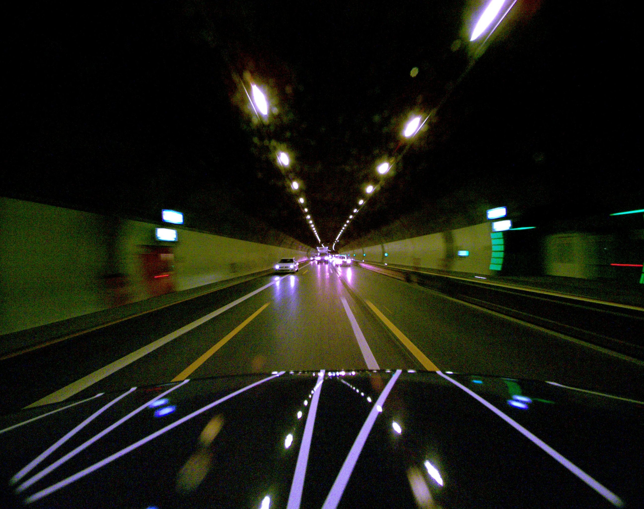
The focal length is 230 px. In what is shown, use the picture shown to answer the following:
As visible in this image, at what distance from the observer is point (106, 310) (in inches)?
280

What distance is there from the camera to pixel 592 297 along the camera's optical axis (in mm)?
7257

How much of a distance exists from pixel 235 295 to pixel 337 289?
4667 mm

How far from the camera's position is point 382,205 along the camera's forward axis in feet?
78.2

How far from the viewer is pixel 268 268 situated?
90.8ft

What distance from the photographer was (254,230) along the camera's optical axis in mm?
20334

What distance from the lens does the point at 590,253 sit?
9.13 m

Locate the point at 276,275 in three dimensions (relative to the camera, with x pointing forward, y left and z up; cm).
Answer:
(1993, 413, -163)

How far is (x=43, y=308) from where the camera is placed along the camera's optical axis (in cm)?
564

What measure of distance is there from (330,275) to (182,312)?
1211 centimetres

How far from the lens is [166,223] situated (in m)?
9.32

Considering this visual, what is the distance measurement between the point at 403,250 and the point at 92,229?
27.1 meters

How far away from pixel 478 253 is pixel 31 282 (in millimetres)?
19058

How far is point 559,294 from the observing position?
8.00 meters

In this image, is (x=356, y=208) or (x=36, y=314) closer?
(x=36, y=314)

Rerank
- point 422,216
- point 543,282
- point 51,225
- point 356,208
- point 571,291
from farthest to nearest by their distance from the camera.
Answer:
point 356,208 → point 422,216 → point 543,282 → point 571,291 → point 51,225

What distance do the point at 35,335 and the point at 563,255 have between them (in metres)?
18.3

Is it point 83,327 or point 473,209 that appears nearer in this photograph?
point 83,327

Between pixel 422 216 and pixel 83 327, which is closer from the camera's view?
pixel 83 327

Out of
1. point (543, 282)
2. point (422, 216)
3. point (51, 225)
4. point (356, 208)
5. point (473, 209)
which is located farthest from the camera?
point (356, 208)

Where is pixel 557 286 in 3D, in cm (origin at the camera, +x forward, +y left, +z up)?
(933, -965, -120)

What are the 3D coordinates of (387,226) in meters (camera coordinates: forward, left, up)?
(29.39, -8.36, 3.96)

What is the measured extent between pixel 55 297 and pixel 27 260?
1.09m
